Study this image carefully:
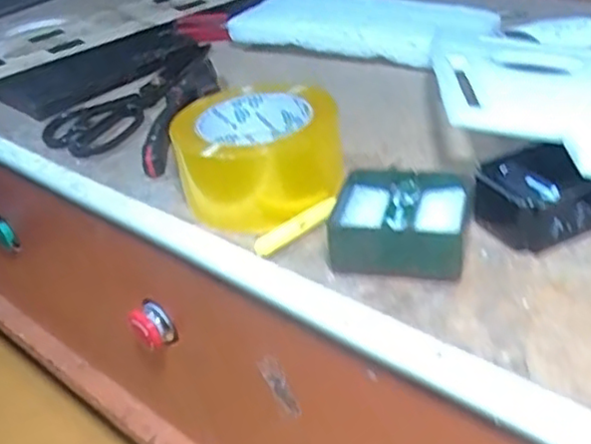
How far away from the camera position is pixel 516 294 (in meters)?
0.363

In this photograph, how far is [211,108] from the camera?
486 millimetres

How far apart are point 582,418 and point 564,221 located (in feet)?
0.413

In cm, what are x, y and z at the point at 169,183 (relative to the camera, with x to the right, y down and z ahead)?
(-9.6, -3.0, 51.9)

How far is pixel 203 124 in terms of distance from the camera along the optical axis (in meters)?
0.478

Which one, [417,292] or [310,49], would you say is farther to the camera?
[310,49]

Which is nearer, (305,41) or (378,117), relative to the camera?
(378,117)

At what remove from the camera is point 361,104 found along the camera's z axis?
60.1 centimetres

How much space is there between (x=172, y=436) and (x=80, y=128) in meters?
0.296

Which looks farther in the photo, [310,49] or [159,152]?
[310,49]

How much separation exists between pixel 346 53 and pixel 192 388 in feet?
1.192

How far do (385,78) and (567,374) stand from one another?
0.402 meters

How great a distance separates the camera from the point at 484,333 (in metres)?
0.343

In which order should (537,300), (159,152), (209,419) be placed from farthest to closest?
1. (209,419)
2. (159,152)
3. (537,300)

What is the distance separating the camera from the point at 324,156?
440mm

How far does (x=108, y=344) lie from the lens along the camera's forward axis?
0.609m

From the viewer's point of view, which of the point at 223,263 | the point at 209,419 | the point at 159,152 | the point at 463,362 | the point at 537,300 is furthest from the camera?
the point at 209,419

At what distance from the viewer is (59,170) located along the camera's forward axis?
531mm

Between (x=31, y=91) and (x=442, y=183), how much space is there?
1.556 feet

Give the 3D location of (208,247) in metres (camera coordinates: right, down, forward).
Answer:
(-0.055, 0.016, 0.427)

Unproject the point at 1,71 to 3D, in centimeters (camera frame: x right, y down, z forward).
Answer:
(-31.4, -16.0, 72.4)

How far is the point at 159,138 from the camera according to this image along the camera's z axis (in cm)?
54.2

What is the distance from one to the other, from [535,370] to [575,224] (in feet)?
0.354
